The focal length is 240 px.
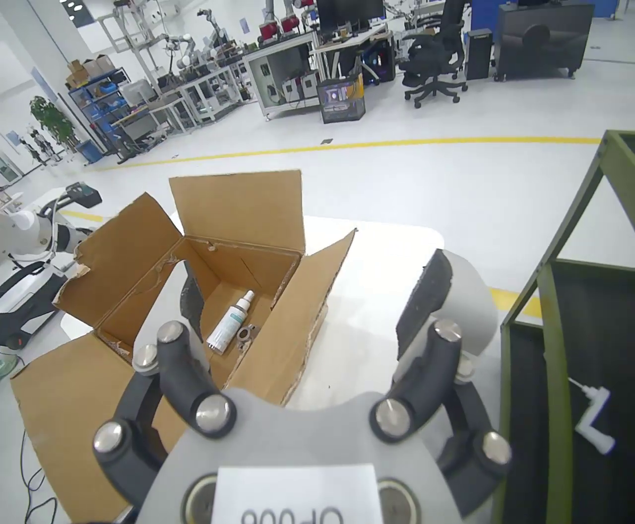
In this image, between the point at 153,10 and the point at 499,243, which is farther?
the point at 153,10

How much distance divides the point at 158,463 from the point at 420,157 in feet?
7.103

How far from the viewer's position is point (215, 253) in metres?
0.498

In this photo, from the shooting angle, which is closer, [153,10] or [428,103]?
[428,103]

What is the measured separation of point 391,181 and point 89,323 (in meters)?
1.784

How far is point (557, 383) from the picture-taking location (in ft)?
1.302

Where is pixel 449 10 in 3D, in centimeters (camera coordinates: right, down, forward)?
(129.5, -224.1, 194.3)

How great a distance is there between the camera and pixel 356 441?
5.4 centimetres

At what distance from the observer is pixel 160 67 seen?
468.9 cm

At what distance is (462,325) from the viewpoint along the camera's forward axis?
7.7cm

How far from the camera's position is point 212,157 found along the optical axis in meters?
3.197

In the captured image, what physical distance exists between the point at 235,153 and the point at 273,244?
3.085 metres

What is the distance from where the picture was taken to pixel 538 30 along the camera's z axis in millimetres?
1898

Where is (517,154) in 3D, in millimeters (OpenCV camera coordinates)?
(1460, -707, 1552)

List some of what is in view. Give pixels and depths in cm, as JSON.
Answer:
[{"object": "green-framed cart", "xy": [555, 298], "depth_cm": 48.5}, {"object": "box", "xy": [238, 208], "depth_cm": 39.6}]

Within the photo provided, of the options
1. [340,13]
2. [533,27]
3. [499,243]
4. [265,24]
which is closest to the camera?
[499,243]

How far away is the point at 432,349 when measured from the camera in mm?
72

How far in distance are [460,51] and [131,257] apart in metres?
3.272
